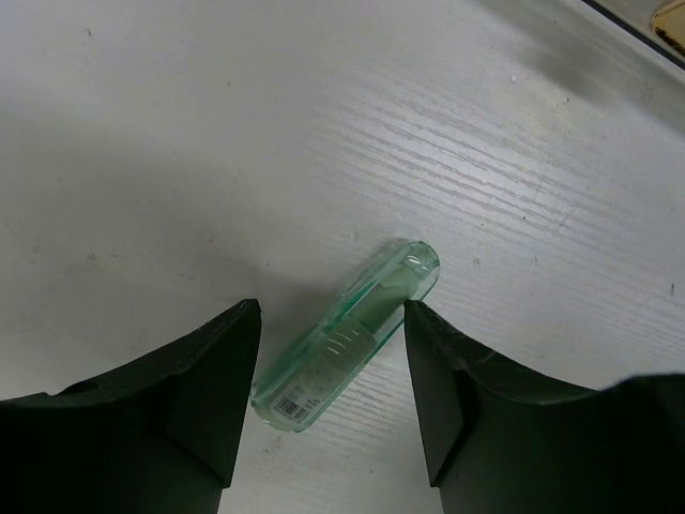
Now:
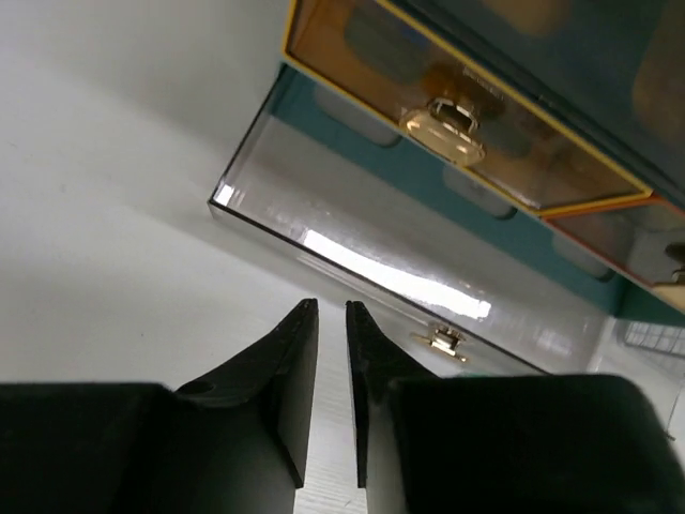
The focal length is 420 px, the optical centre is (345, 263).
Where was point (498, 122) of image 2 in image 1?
out of view
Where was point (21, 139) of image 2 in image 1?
out of view
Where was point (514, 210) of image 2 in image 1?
out of view
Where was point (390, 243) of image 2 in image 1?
out of view
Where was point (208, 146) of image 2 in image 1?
out of view
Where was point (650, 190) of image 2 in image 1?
out of view
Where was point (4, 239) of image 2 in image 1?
out of view
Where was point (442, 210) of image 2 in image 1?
out of view
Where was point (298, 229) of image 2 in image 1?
out of view
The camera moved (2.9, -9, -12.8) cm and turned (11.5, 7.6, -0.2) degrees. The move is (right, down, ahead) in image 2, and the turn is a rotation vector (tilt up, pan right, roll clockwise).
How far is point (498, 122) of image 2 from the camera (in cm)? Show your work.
In image 1: out of view, so can't triangulate
Estimated depth ≈ 16.8 cm
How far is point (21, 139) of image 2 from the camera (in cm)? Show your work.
In image 1: out of view, so can't triangulate
Estimated depth ≈ 24.3 cm
